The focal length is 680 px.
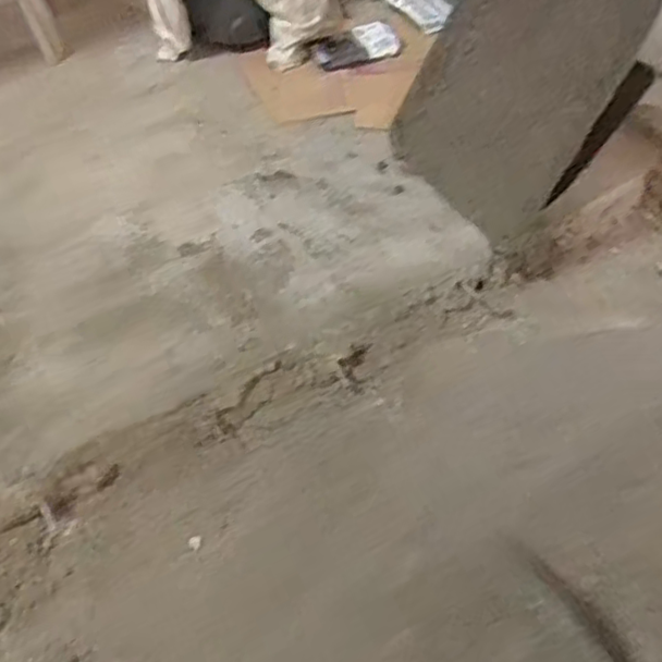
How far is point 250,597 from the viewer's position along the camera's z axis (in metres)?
0.632

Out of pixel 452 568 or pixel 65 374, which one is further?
pixel 65 374

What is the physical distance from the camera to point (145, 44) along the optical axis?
1148mm

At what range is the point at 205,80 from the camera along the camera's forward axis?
1.071 metres

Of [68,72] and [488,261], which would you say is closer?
[488,261]

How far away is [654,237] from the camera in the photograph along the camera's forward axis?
37.19 inches

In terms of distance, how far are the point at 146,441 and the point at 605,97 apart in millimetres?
602

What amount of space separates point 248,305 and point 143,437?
0.624 ft

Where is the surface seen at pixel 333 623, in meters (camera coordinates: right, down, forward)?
(0.002, 0.268, 0.619)

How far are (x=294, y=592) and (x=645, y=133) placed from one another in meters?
0.759

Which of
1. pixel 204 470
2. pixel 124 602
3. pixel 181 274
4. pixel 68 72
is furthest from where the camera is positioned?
pixel 68 72

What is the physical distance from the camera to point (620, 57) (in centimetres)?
69.9

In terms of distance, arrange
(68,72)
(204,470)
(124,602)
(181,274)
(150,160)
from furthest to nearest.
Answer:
(68,72)
(150,160)
(181,274)
(204,470)
(124,602)

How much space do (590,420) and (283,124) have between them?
1.954 ft

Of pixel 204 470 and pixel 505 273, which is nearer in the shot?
pixel 204 470

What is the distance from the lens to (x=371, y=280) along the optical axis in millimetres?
808

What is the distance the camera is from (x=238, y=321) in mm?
766

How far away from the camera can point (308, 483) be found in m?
0.699

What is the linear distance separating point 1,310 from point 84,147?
1.029 ft

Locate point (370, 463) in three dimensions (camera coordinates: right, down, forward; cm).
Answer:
(4.2, 14.0, 71.4)

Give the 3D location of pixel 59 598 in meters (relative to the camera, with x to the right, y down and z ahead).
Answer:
(-0.253, 0.249, 0.629)

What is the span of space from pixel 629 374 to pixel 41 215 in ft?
2.480

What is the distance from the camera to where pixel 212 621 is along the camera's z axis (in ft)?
2.028
